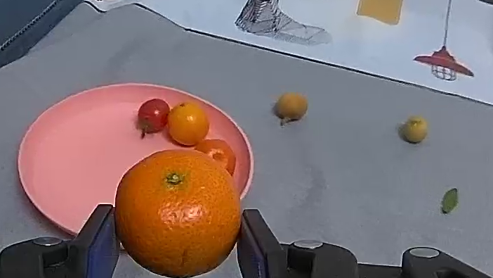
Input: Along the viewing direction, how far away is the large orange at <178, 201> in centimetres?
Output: Roughly 12.5 cm.
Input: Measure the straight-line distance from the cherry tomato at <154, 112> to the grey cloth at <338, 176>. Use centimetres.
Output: Roughly 18.0 cm.
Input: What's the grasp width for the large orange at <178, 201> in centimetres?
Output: Roughly 3.1 cm.
